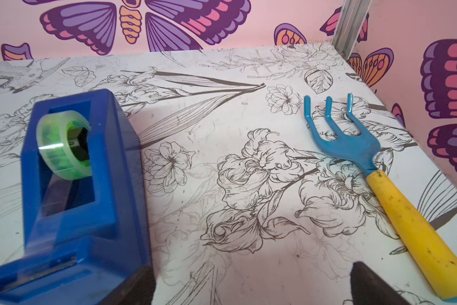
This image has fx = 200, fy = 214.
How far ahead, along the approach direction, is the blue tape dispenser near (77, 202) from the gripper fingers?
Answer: Something like 4.3 cm.
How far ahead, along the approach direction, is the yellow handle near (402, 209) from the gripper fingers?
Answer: Something like 7.3 cm.
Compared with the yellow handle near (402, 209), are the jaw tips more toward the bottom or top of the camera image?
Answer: The jaw tips are nearer the bottom of the camera image than the yellow handle near (402, 209).
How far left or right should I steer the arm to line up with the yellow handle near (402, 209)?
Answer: Roughly 12.7 cm to the right for the yellow handle near (402, 209).
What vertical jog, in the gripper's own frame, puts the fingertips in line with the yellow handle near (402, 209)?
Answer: The up/down move of the end effector in its own frame that lines it up with the yellow handle near (402, 209) is 2.1 cm down.
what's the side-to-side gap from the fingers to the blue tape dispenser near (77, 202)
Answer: My estimate is 11.7 cm to the left.
